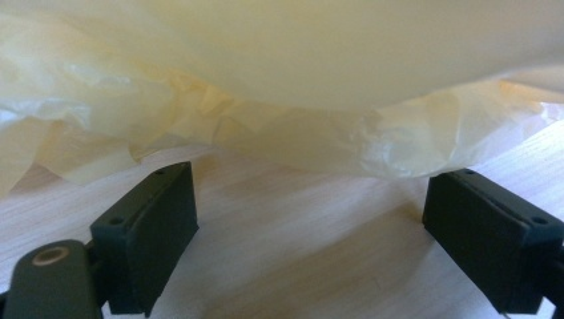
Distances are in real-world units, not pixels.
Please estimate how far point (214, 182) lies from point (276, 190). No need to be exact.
2 centimetres

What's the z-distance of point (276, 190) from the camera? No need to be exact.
11 centimetres

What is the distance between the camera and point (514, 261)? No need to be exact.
6 centimetres

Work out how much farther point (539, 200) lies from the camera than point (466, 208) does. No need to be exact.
4 centimetres

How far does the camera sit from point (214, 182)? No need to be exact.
11 centimetres

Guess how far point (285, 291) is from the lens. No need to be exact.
9 centimetres

